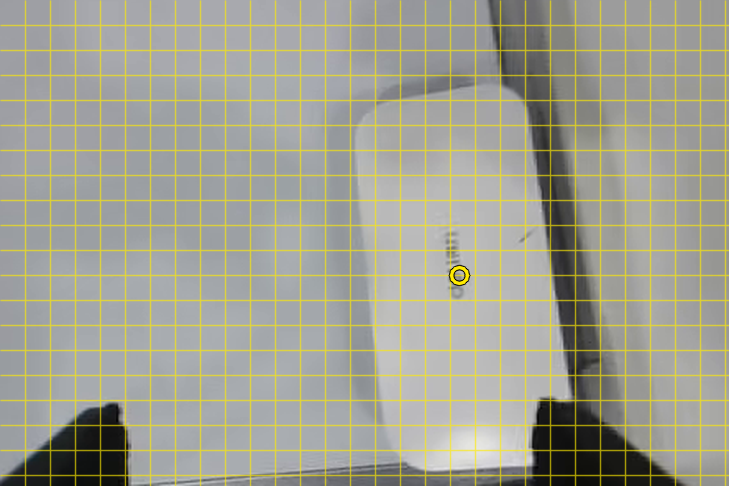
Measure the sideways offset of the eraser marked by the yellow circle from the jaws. To line the gripper up with the eraser marked by the yellow circle, it needs to move 0.047 m to the right.
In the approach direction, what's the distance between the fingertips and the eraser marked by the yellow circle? For the fingertips to be even with the eraser marked by the yellow circle, the arm must advance 0.142 m.
